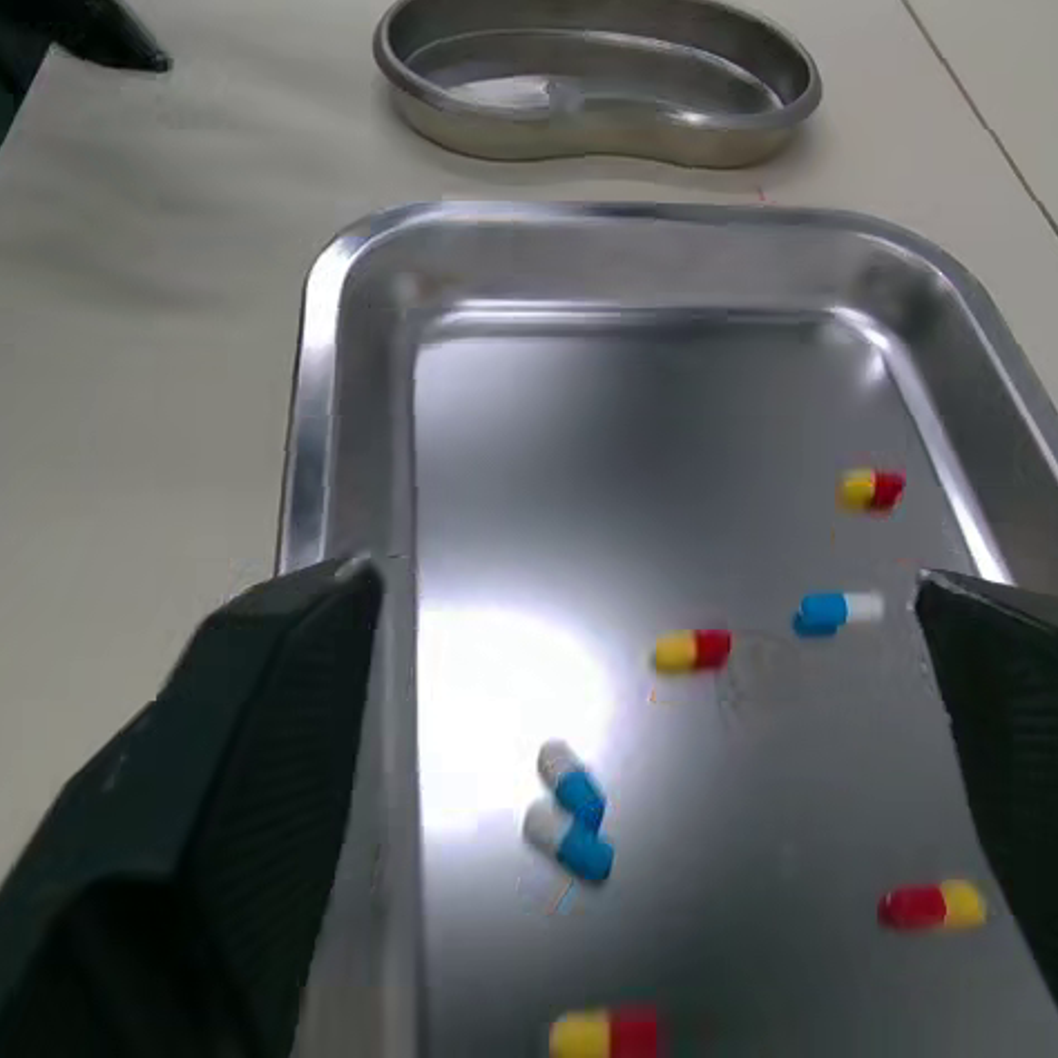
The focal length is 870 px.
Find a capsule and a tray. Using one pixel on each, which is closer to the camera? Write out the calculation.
Capsule: pixel (686, 650), depth ≈ 22.4 cm
Tray: pixel (512, 74), depth ≈ 36.7 cm
Compare the depths: 22.4 < 36.7
Closer to the camera: capsule
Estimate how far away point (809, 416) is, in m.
0.281
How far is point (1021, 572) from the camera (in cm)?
24.6
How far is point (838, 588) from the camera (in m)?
0.246
